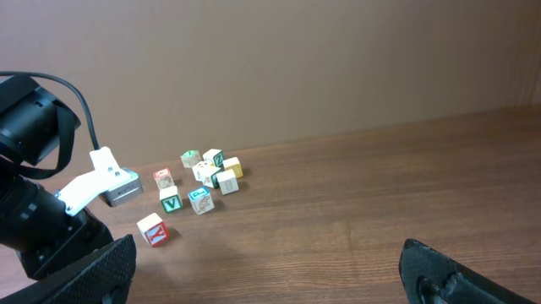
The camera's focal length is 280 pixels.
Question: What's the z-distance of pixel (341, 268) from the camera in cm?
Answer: Approximately 29.8 centimetres.

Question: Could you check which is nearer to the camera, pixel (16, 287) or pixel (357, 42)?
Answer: Pixel (16, 287).

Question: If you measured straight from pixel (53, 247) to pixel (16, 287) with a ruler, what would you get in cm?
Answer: Approximately 19.6 centimetres.

